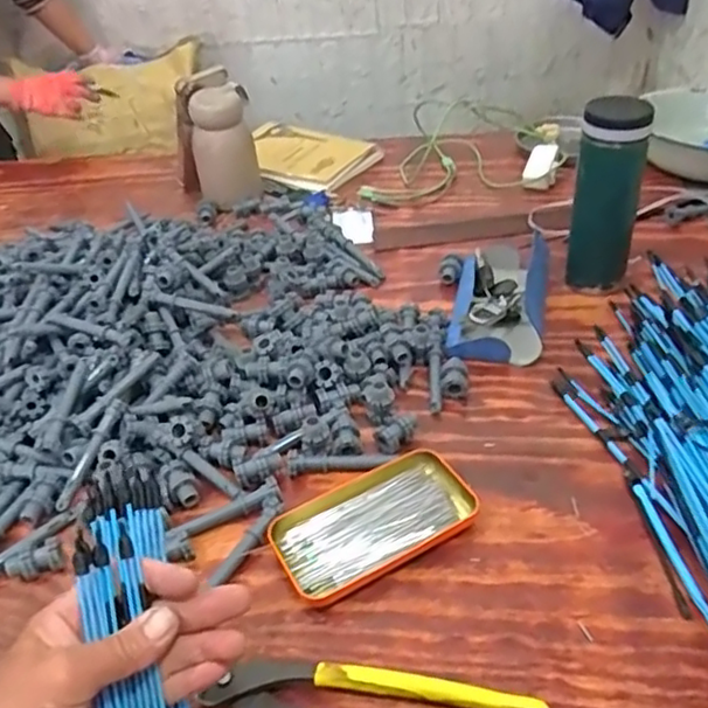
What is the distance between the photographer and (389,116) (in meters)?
2.131

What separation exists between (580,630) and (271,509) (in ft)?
0.753

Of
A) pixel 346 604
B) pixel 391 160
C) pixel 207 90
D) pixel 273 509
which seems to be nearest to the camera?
pixel 346 604

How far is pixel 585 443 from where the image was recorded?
581 millimetres

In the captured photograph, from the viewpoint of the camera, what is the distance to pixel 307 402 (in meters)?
0.621

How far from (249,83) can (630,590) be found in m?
1.934

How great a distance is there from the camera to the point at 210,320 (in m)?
0.724

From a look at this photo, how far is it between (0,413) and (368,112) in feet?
5.646

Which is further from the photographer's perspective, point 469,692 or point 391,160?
point 391,160

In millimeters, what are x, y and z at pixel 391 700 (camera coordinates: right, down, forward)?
(23, 209, 427)

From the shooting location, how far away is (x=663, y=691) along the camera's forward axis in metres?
0.421

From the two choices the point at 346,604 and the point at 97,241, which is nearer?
the point at 346,604

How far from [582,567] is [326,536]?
0.182 meters

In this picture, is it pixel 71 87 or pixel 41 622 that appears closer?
pixel 41 622

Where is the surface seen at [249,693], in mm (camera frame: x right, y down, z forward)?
(-63, 206, 429)

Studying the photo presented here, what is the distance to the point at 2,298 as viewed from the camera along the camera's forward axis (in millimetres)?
730

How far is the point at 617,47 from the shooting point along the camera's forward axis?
186.0 cm

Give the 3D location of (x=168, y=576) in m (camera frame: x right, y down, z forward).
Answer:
(-0.098, 0.118, 0.375)

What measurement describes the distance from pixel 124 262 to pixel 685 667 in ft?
2.025

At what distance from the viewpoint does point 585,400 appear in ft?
2.005

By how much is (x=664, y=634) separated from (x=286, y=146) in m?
0.884

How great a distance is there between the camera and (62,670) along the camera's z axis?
33.3cm

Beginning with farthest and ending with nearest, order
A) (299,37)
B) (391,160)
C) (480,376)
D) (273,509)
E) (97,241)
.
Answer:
(299,37) > (391,160) > (97,241) > (480,376) > (273,509)
